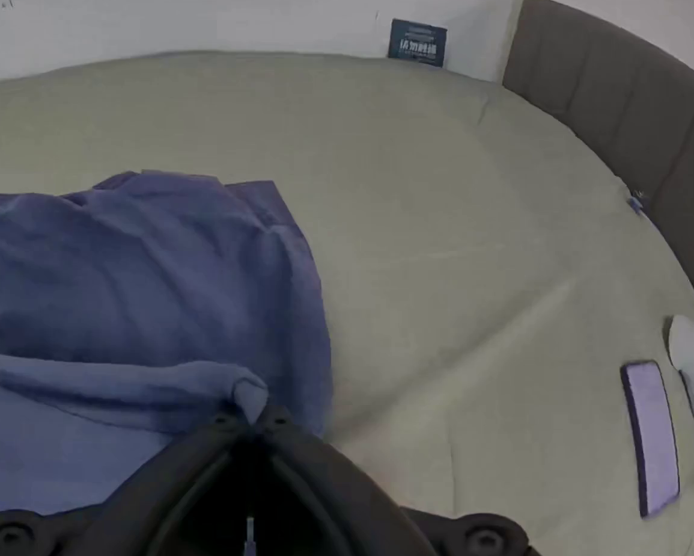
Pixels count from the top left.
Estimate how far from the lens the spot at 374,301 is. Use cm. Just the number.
29
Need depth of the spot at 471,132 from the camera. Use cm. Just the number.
55
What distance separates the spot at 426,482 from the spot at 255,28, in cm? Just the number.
102
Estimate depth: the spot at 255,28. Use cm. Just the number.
74
